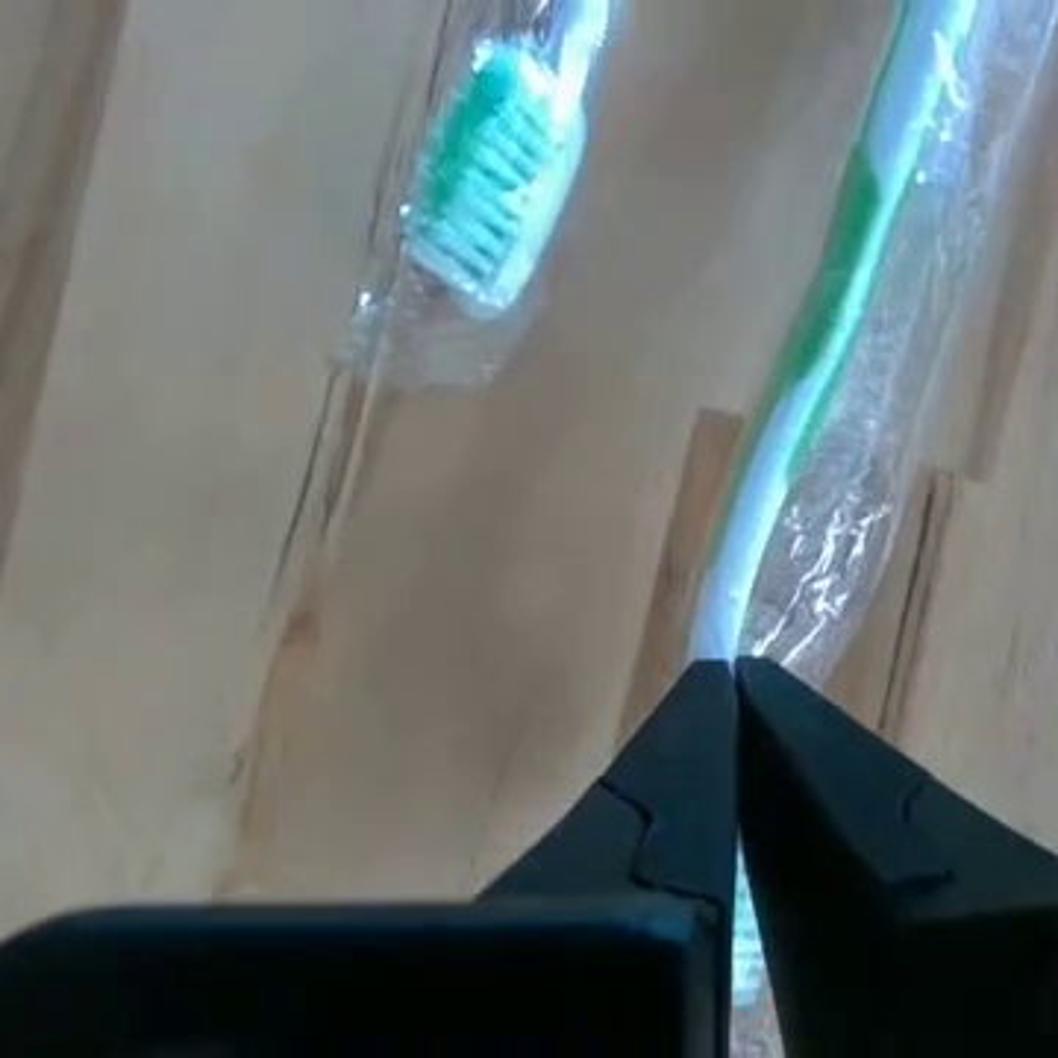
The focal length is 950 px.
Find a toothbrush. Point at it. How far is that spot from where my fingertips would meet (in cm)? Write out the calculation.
Where the fingertips would meet: pixel (744, 688), depth: about 10.9 cm
Toothbrush: pixel (506, 136), depth: about 11.4 cm
Ahead = object depth - fingertip depth = 11.4 - 10.9 = 0.5 cm
Right of the fingertips: about -2.8 cm
Down from the fingertips: about -6.5 cm
Straight-line distance = sqrt(ahead^2 + right^2 + down^2) = sqrt(0.5^2 + (-2.8)^2 + (-6.5)^2) = 7.1 cm
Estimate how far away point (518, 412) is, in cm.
13.1
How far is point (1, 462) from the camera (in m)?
0.127
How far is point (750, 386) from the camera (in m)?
0.133
